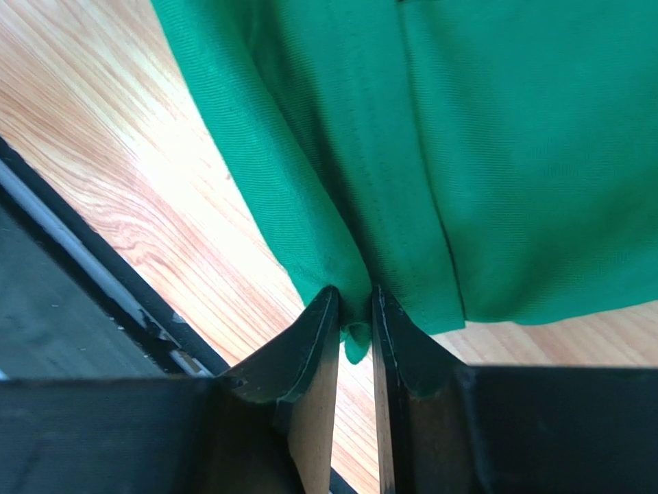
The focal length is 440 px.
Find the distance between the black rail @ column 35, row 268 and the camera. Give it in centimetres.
It's 25 cm away.

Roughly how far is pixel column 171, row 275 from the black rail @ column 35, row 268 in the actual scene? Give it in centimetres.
I'd say 10 cm.

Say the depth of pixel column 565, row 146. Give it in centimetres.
13 cm, roughly.

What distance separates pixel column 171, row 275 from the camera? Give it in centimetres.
Pixel column 171, row 275 sits about 22 cm away.

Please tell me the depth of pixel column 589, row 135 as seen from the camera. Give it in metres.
Depth: 0.12 m.

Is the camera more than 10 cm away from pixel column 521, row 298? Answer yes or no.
Yes

